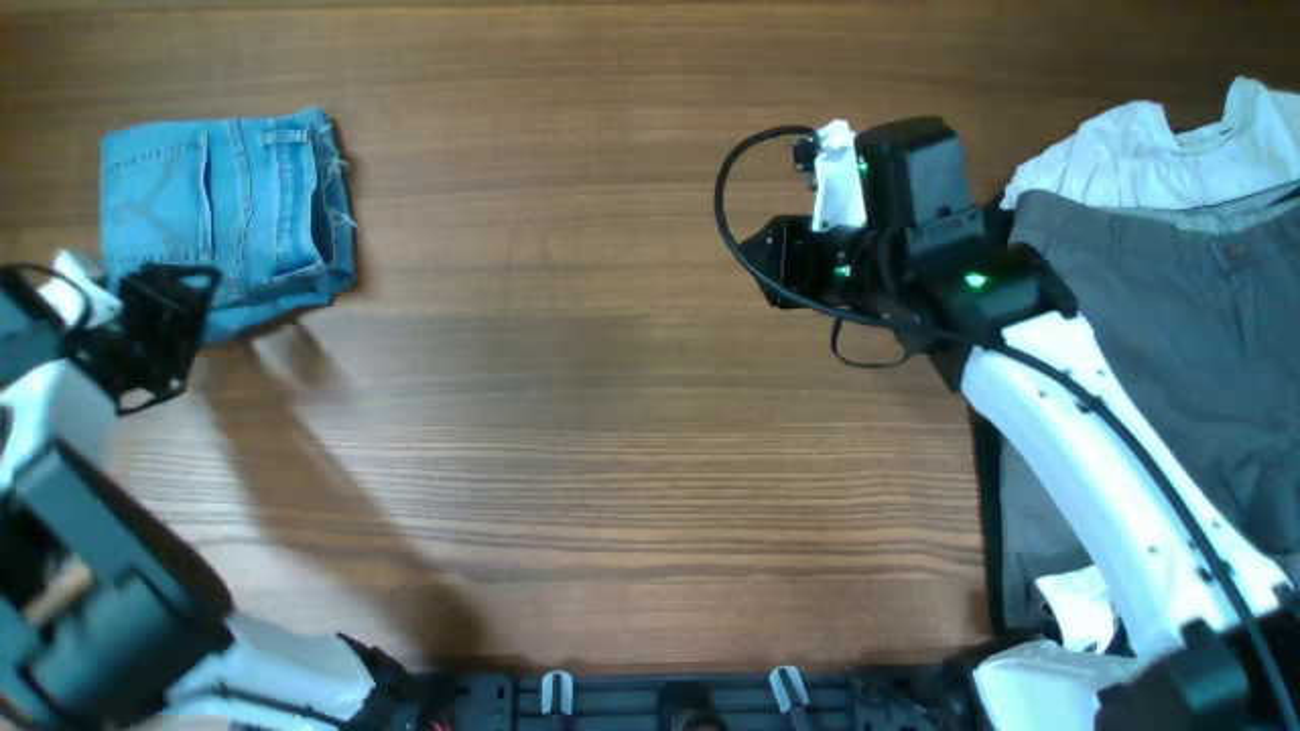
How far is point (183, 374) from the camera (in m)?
0.834
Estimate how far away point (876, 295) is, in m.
0.619
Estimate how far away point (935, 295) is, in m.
0.532
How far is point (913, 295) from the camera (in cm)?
55.0
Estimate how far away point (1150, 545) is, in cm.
43.3
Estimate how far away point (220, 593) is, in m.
0.496
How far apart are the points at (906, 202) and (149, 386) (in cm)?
65.6
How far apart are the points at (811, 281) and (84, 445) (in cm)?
48.2
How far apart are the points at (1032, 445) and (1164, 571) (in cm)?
9.4
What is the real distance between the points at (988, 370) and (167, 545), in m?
0.445
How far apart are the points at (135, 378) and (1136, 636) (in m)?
0.729
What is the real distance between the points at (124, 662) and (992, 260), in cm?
50.8
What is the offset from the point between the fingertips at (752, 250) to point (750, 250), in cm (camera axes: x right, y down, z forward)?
-0.4, 0.2, -1.9
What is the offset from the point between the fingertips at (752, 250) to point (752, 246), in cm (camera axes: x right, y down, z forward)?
-0.3, 0.0, -2.5
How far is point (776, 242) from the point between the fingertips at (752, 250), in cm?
10.4
